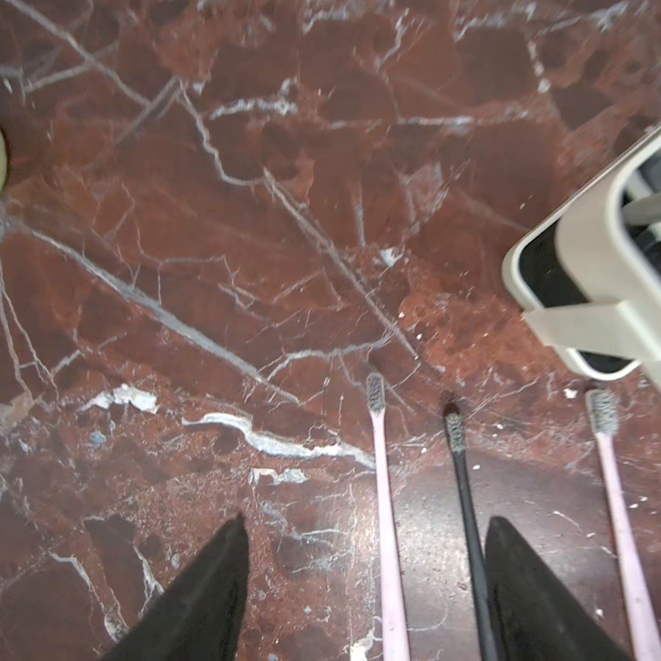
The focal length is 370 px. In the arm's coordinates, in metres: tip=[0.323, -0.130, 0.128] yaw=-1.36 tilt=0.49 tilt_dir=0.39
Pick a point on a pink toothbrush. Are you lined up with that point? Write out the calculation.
Pink toothbrush: at (394, 621)
Going straight down, the gripper lands at: (385, 424)
Error right in the picture ≈ 0.004 m
Error up in the picture ≈ -0.108 m
Picture right, in the arm's axes = (cos(yaw), sin(yaw)) = (cos(-1.36), sin(-1.36)) = (0.209, -0.978)
Picture up, in the arm's axes = (-sin(yaw), cos(yaw)) = (0.978, 0.209)
Move = error right * picture right + error up * picture up = 0.004 * (0.209, -0.978) + (-0.108) * (0.978, 0.209) = (-0.105, -0.026) m
Goal = tip + move = (0.323, -0.130) + (-0.105, -0.026) = (0.218, -0.156) m
Length of the move = sqrt((-0.105)^2 + (-0.026)^2) = 0.108 m
Lined up (within 0.02 m)? 0.108 >= 0.02, so no
